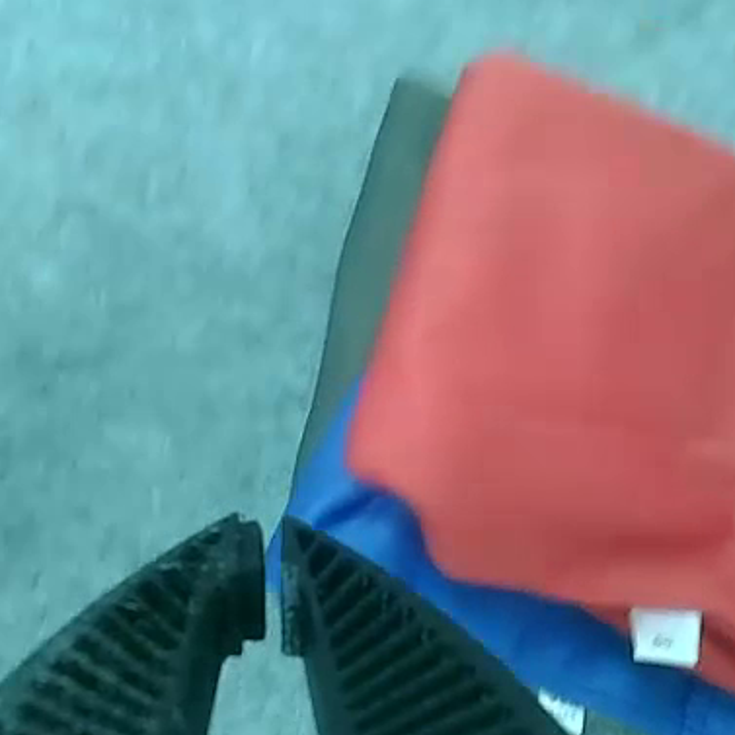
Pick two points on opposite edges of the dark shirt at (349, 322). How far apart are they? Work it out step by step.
Actual size ≈ 13.0 cm
Edge pixels: (303, 473), (424, 82)
Size in the image = sqrt((424 - 303)^2 + (473 - 82)^2) = 409 px
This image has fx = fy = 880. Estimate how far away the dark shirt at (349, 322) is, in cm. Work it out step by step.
Depth = focal length * actual size / size in the image = 880 * 13.0 / 409 = 28.0 cm
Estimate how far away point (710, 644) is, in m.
0.235
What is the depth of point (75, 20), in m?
0.306
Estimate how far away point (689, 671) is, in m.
0.258
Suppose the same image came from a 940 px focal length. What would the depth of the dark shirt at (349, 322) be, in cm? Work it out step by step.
Depth = focal length * actual size / size in the image = 940 * 13.0 / 409 = 29.9 cm
